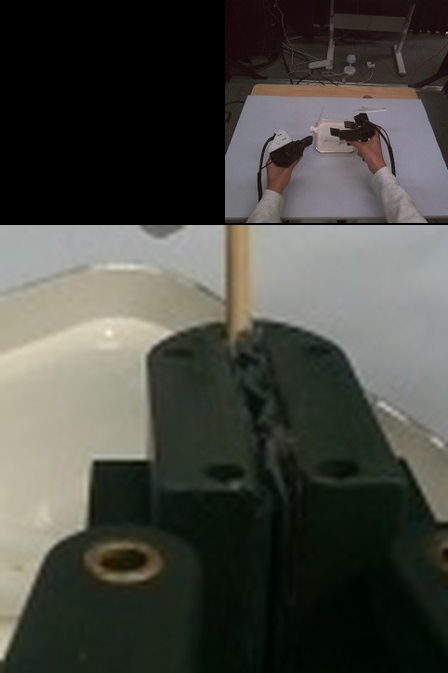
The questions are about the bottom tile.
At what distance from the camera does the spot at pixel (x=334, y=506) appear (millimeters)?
77 mm
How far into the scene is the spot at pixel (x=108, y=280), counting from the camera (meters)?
0.320 m
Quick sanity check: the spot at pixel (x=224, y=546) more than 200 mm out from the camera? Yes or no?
No
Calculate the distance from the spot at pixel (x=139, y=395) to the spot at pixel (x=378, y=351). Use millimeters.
98 mm
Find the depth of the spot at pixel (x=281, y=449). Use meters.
0.085 m
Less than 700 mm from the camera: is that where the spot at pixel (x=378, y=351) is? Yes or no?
Yes
